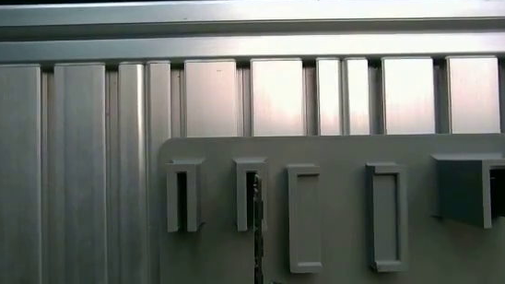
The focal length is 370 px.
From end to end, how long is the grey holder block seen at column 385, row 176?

5.9 cm

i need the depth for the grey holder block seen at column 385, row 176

20.1 cm

